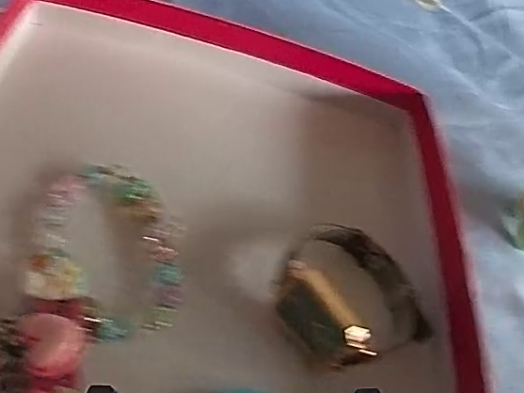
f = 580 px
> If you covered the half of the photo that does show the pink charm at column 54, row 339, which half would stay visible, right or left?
Right.
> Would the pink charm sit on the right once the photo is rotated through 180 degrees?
Yes.
